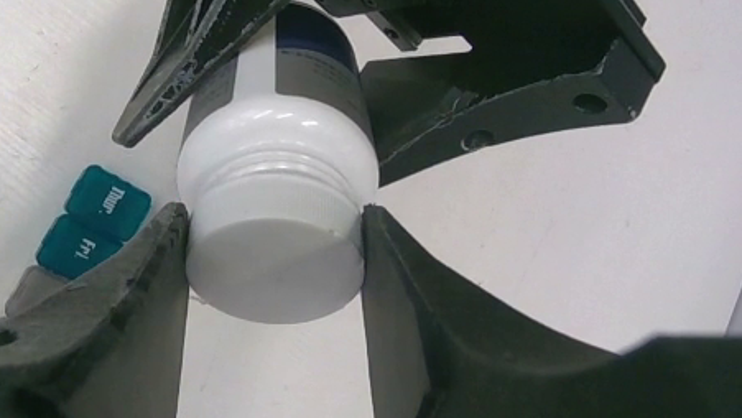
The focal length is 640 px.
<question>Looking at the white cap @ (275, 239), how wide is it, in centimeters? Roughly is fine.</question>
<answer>About 4cm.</answer>
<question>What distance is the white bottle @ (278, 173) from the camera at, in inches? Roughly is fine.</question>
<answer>Its depth is about 5in.</answer>
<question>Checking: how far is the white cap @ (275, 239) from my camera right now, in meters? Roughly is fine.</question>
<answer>Somewhere near 0.13m.</answer>
